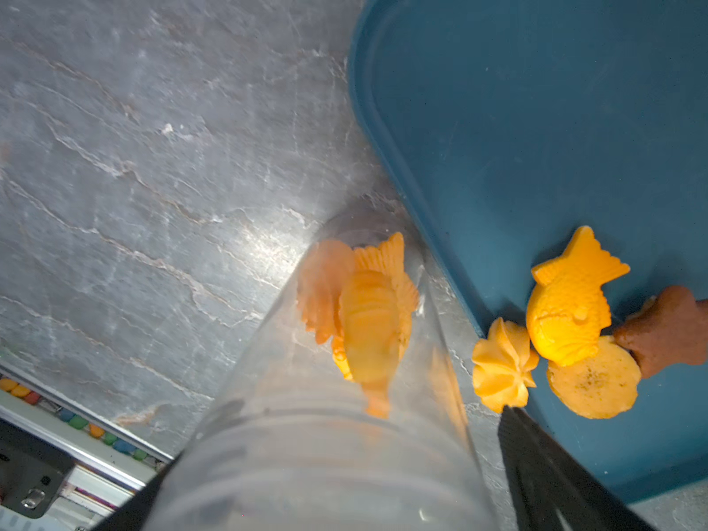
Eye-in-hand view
Operator: The arm nudges the fish cookie @ (568, 312) directly toward the brown star @ (675, 326). In which image direction does the fish cookie @ (568, 312) move, right or left?
Robot: right
Operator: Right or left: which direction should I push the fish cookie @ (568, 312) to widen its gap from the photo's centre line?
Robot: right
